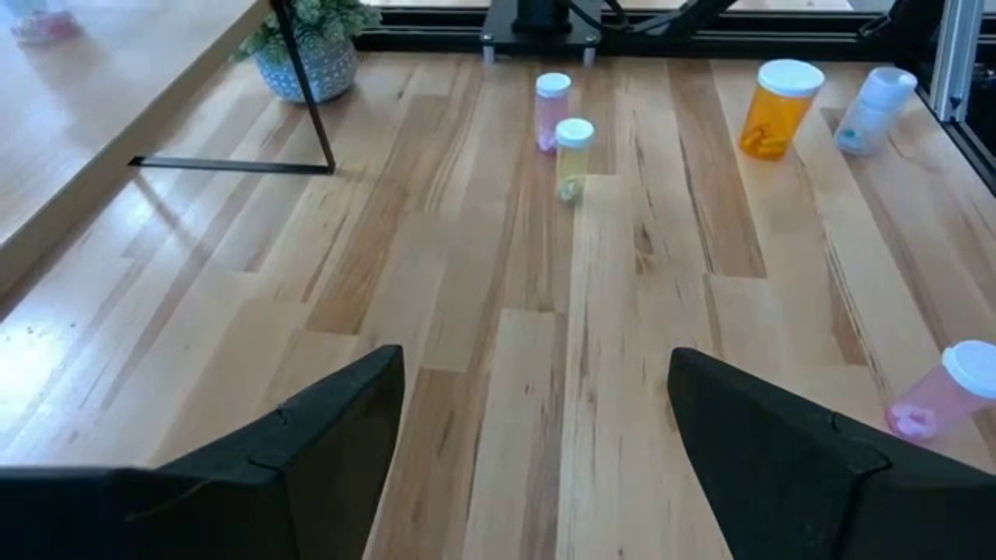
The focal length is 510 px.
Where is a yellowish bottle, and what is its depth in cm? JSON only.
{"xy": [789, 78], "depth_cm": 37.5}
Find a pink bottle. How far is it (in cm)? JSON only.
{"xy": [953, 391], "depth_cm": 22.8}
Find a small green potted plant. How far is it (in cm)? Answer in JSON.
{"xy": [319, 36], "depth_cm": 43.4}
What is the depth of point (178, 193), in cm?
41.9
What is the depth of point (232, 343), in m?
0.320
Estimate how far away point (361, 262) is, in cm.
36.1
